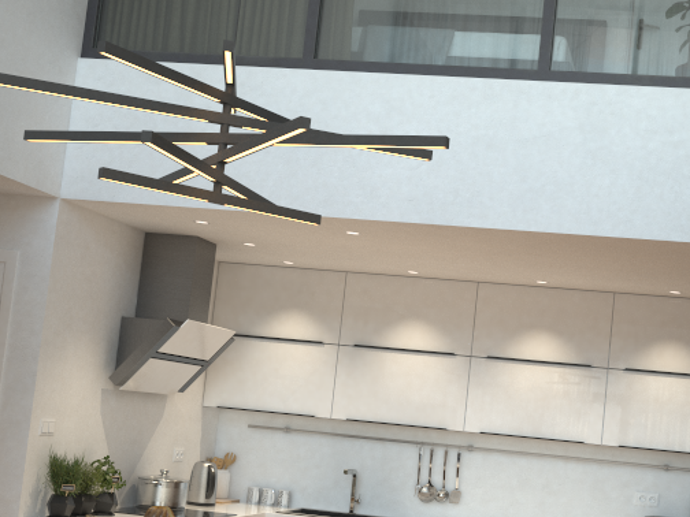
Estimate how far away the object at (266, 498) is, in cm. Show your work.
Edges: (246, 495), (290, 499)
Real size ≈ 29.1 cm
Size in pixels = √((290 - 246)² + (499 - 495)²) = 44 px
Focal length ≈ 1210 px
Distance = focal length × real size / size in pixels = 1210 × 29.1 / 44 = 800.2 cm
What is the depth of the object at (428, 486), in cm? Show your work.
Edges: (432, 446), (432, 501)
Real size ≈ 35.1 cm
Size in pixels = 501 - 446 = 55 px
Distance = focal length × real size / size in pixels = 1210 × 35.1 / 55 = 772.2 cm
